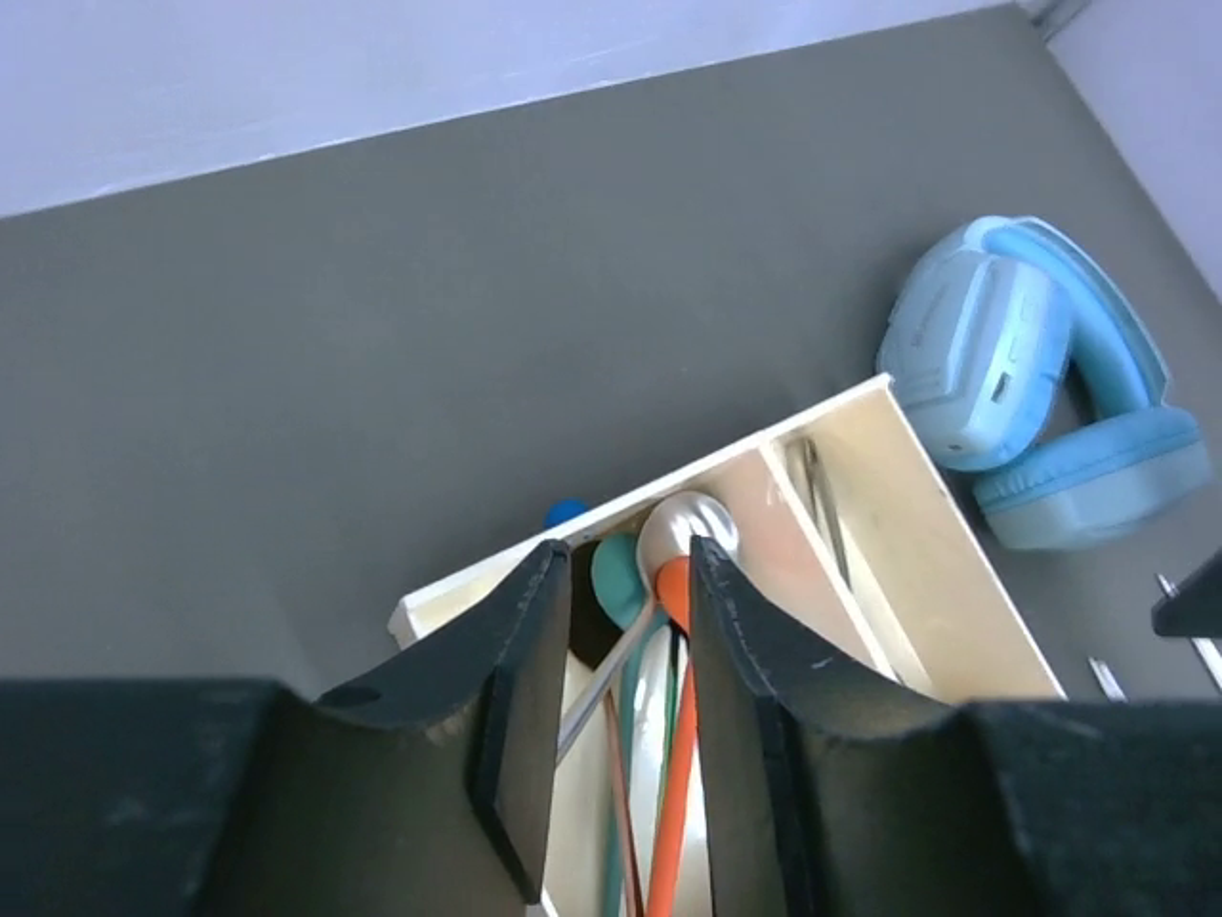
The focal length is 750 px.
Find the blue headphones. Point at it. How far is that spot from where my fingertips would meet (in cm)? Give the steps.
Where the fingertips would meet: at (625, 556), depth ≈ 14.9 cm
Blue headphones: at (1003, 304), depth ≈ 35.5 cm
Ahead = object depth - fingertip depth = 35.5 - 14.9 = 20.6 cm
Right of the fingertips ≈ 18.3 cm
Down from the fingertips ≈ -9.4 cm
Distance = sqrt(ahead^2 + right^2 + down^2) = sqrt(20.6^2 + 18.3^2 + (-9.4)^2) = 29.1 cm
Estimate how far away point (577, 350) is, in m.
0.357
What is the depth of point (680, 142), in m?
0.421
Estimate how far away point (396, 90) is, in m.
0.337
